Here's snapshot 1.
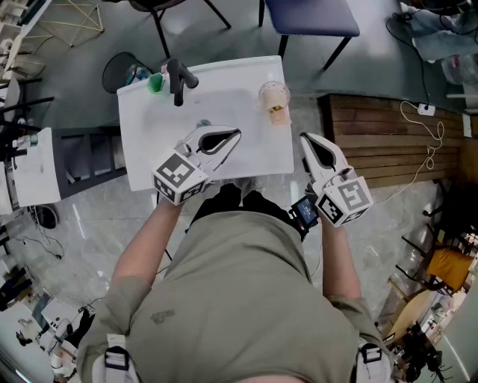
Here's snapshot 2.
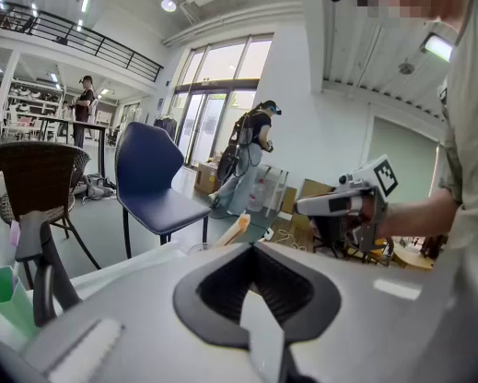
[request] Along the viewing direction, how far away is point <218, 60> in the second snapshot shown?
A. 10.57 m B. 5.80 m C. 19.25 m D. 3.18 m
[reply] D
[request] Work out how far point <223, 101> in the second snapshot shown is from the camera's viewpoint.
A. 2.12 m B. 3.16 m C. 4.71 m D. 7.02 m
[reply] B
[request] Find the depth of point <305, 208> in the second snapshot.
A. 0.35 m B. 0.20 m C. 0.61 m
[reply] B
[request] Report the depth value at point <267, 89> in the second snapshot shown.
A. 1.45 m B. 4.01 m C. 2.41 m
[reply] C
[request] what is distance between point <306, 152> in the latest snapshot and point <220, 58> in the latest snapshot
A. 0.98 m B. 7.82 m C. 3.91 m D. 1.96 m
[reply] C
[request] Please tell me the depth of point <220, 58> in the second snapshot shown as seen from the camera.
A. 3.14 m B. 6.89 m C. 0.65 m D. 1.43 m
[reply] A
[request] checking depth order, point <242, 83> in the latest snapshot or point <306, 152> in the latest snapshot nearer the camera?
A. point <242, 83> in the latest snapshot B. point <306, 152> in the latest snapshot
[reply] B
